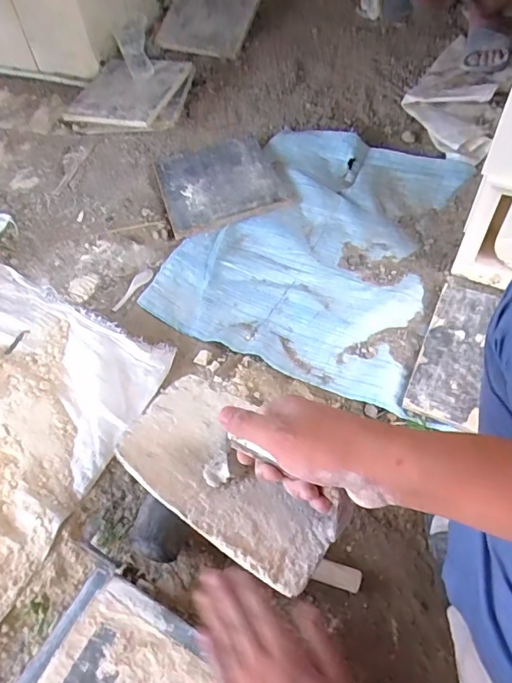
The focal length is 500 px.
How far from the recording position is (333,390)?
785 millimetres

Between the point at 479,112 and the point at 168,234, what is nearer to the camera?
the point at 168,234

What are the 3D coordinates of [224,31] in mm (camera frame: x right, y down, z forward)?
(-82, -796, 1277)

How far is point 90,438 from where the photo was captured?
2.471 feet

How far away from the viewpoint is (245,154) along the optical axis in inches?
41.06

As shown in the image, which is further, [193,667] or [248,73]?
[248,73]

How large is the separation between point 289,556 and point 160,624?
212mm

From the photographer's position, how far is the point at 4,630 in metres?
0.625

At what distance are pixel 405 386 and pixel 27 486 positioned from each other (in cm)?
58.1

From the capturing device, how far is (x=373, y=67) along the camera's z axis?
3.866 ft

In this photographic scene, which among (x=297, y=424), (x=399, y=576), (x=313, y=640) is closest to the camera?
(x=297, y=424)

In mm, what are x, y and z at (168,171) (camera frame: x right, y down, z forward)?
(-184, -359, 1048)

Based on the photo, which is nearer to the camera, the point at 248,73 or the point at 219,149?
the point at 219,149

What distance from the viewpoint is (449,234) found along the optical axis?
3.017 ft

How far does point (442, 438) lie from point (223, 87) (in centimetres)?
114.2

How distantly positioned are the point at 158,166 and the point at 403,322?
2.021 feet

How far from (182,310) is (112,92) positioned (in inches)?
25.14

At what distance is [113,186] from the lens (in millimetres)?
1072

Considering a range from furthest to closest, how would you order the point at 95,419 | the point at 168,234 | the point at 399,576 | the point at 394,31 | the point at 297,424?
the point at 394,31
the point at 168,234
the point at 95,419
the point at 399,576
the point at 297,424

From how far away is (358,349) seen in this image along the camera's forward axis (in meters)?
0.814

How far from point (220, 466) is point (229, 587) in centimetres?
12.8

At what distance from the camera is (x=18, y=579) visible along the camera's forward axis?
65.6 cm

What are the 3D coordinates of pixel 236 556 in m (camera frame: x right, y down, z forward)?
(-0.015, 0.171, 0.394)
